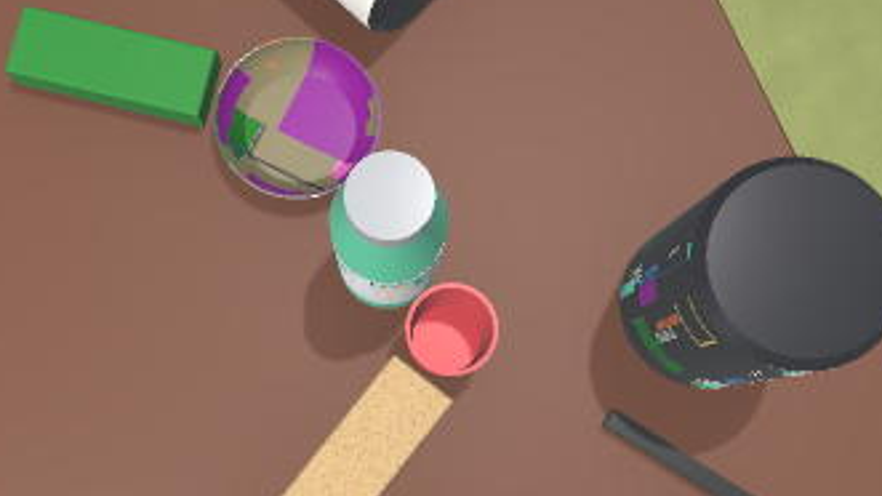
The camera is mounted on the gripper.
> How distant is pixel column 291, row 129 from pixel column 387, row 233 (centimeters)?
14.3cm.
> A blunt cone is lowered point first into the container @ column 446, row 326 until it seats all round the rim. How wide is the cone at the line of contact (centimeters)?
3.4cm.
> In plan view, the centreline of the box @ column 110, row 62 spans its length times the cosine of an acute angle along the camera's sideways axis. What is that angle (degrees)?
13 degrees.
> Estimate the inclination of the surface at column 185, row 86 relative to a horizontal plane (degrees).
0 degrees.
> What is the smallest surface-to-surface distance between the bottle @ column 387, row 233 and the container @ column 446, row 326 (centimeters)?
0.3cm.
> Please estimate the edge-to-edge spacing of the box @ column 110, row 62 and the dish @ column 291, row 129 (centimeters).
0.6cm.
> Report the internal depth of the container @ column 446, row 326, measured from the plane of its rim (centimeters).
3.8cm.
